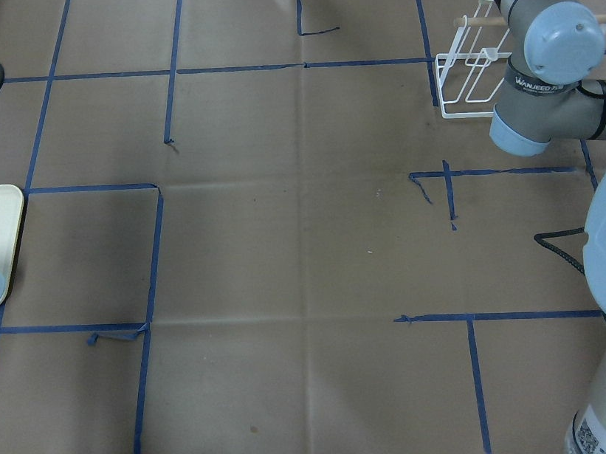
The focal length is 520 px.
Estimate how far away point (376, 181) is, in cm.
87.5
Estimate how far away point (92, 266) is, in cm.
84.0
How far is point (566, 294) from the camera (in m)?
0.780
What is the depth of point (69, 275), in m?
0.836
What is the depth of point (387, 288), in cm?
80.1
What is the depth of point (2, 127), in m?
0.964
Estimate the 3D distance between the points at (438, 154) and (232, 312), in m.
0.437
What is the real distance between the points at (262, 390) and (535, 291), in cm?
43.9
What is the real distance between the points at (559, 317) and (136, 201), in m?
0.697
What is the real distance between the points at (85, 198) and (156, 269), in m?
0.189
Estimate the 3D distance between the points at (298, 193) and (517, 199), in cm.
36.1
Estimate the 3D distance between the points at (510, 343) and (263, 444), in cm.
38.5
